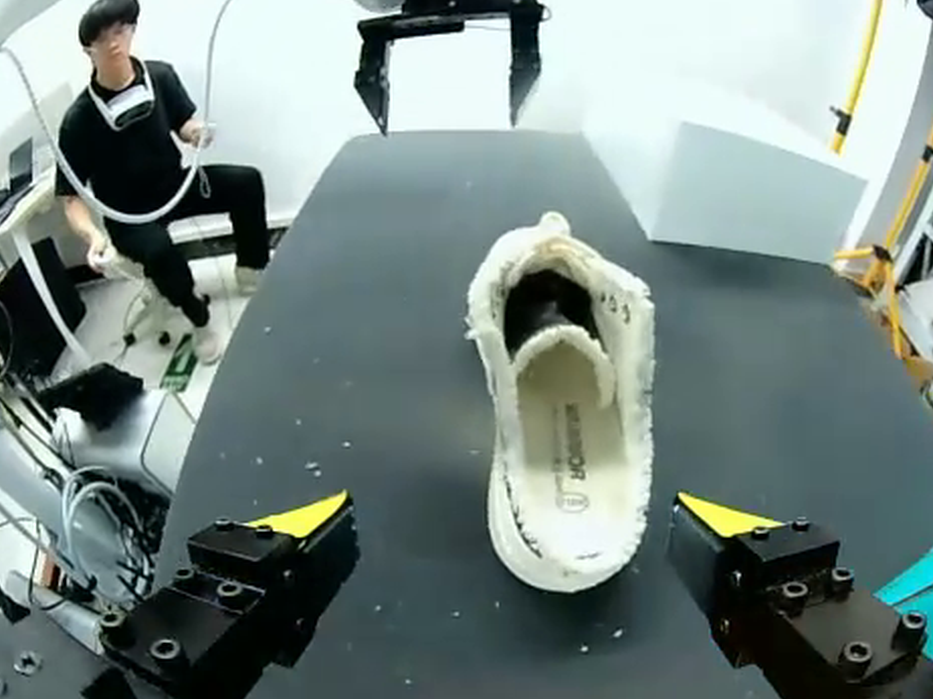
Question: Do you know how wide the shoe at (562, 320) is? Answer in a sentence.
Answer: The shoe at (562, 320) is roughly 0.074 meters across.

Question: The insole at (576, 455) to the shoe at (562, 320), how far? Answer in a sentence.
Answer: Going straight from the insole at (576, 455) to the shoe at (562, 320) covers 0.073 meters.

